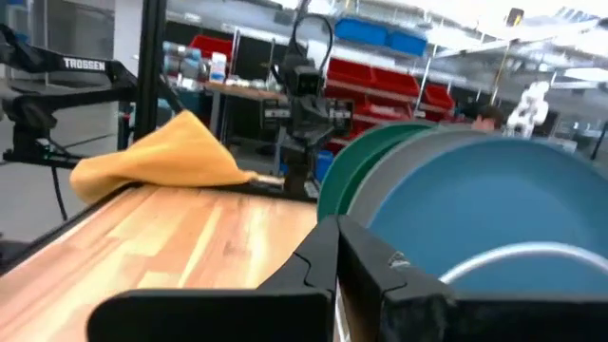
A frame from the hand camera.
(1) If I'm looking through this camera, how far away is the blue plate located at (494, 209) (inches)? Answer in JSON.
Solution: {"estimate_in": 9.8}
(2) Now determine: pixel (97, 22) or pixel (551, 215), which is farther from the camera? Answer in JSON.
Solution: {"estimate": "pixel (97, 22)"}
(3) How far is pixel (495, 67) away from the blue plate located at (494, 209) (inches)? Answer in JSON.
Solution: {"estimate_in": 215.3}
